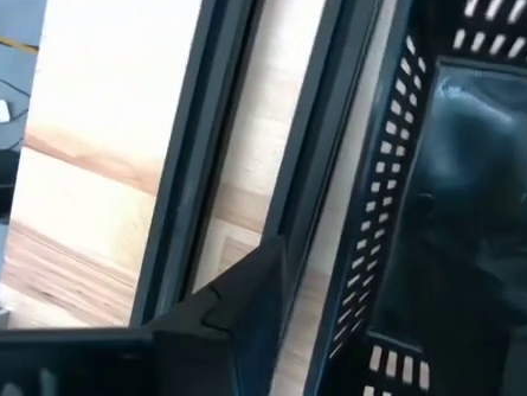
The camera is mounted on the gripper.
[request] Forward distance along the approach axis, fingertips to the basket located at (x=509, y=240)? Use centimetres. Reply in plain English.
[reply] The forward offset of the basket located at (x=509, y=240) from the gripper's fingertips along the tool axis is 4.7 centimetres.
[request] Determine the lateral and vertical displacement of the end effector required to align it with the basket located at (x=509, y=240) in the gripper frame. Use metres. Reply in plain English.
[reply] The in-plane displacement from the gripper axis to the basket located at (x=509, y=240) amounts to 0.075 metres right and 0.021 metres down.
